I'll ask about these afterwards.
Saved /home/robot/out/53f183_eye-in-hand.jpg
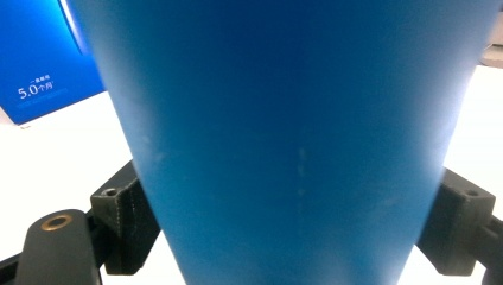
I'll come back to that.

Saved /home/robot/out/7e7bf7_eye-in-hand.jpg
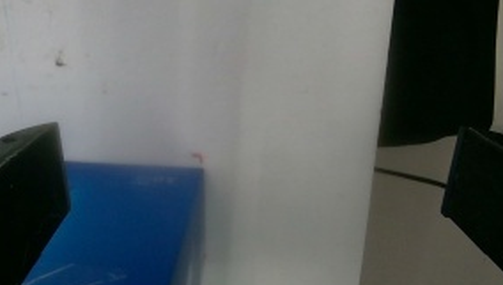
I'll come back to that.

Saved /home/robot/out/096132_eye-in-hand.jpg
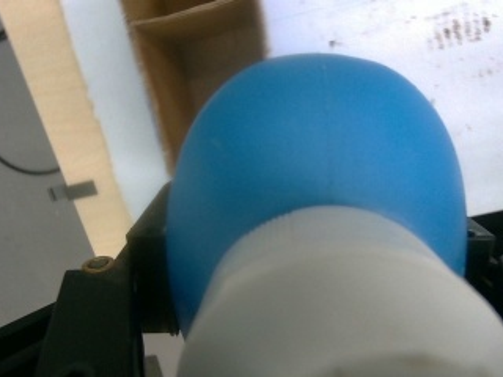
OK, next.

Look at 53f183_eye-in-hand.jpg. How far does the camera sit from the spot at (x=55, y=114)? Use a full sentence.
The distance between the camera and the spot at (x=55, y=114) comes out to 29.4 centimeters.

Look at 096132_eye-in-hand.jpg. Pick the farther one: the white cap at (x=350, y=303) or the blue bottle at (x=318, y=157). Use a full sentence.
Between the white cap at (x=350, y=303) and the blue bottle at (x=318, y=157), the one lying at greater depth is the blue bottle.

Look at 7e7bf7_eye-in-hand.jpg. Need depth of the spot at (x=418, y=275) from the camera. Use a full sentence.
The depth of the spot at (x=418, y=275) is 112.3 centimeters.

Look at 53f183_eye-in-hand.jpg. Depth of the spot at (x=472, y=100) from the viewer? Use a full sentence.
The camera is separated from the spot at (x=472, y=100) by 24.1 centimeters.

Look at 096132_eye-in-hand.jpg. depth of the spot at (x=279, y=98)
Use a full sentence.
The camera sees the spot at (x=279, y=98) at a depth of 8.1 centimeters.

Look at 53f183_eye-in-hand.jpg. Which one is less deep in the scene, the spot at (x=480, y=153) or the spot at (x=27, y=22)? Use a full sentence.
Depth-wise, of the spot at (x=480, y=153) and the spot at (x=27, y=22), the nearer is the spot at (x=480, y=153).

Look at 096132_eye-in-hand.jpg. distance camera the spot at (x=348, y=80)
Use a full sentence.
As far as I can tell, the spot at (x=348, y=80) is 8.2 centimeters from the camera.

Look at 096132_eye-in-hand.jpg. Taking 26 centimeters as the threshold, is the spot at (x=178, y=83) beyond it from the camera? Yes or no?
yes

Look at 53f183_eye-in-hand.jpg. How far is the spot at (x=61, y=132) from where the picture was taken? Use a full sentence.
The camera sees the spot at (x=61, y=132) at a depth of 26.2 centimeters.

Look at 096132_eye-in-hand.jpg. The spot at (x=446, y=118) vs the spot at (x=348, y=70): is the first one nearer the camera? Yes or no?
no

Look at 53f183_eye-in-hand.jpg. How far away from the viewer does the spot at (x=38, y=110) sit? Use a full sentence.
The distance from the camera to the spot at (x=38, y=110) is 28.8 centimeters.

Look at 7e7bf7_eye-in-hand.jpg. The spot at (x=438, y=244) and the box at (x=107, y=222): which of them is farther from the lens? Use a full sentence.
Checking the spot at (x=438, y=244) against the box at (x=107, y=222), the farther from the camera turns out to be the spot at (x=438, y=244).

